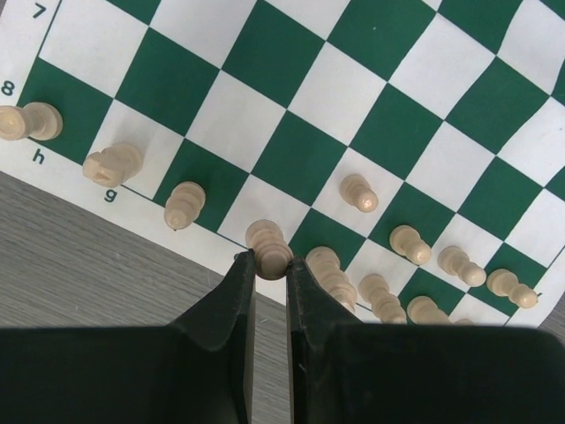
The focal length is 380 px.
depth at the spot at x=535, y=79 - 0.198 metres
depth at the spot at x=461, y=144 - 0.204 metres
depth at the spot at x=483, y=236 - 0.220 metres
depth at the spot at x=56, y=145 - 0.183 metres
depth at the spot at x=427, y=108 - 0.197 metres
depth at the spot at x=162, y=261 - 0.205 metres
